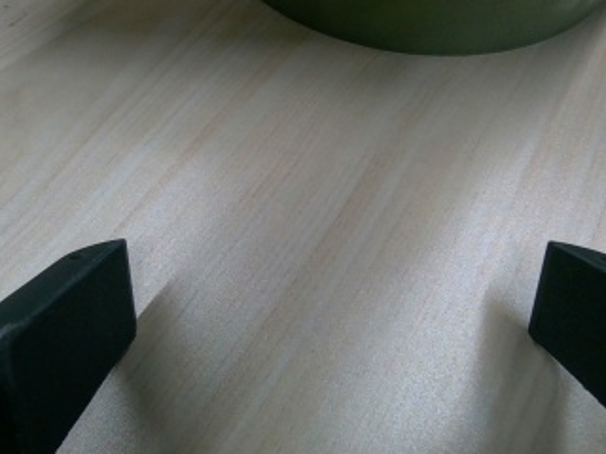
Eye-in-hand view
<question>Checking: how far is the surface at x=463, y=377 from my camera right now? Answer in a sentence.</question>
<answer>That's 93 mm.</answer>
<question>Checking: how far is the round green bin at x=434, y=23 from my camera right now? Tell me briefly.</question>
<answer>About 127 mm.</answer>
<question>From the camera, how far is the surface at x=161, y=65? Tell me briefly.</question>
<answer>Roughly 135 mm from the viewpoint.</answer>
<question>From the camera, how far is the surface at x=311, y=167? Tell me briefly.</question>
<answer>118 mm or so.</answer>
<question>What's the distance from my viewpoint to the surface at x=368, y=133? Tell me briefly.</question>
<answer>Close to 124 mm.</answer>
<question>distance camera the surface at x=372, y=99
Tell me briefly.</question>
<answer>Approximately 130 mm.</answer>
